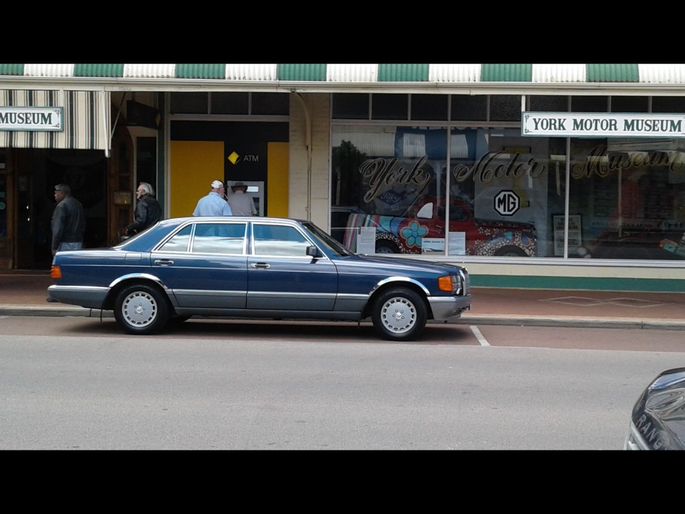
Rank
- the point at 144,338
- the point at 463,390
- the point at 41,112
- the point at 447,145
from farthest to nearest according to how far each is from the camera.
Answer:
the point at 447,145 > the point at 41,112 > the point at 144,338 > the point at 463,390

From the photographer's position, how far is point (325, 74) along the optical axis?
1307 cm

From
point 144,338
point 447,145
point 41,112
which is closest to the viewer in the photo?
point 144,338

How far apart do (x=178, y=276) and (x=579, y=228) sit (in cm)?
865

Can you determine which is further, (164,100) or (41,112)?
(164,100)

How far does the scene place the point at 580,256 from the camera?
15.8 metres

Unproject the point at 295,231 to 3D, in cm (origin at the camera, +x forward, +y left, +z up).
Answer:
(1046, 60, 33)

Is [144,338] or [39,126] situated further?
[39,126]

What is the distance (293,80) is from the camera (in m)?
13.1

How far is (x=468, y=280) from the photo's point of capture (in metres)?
10.7

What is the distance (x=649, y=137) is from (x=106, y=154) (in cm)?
916

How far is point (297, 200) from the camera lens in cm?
1612

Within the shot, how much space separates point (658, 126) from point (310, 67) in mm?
5556

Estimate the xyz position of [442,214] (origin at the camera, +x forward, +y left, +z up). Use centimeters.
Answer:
(1599, -195, 83)

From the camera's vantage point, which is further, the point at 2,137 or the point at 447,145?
the point at 447,145

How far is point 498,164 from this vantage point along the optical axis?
51.9 feet

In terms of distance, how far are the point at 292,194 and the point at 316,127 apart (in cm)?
137

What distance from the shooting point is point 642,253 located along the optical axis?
618 inches

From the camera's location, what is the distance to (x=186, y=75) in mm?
13148

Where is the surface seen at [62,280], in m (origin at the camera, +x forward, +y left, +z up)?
(10.39, 3.53, -0.30)

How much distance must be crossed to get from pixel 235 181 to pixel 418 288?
279 inches

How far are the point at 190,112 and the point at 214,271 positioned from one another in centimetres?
682

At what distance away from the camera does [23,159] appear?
16.5 metres
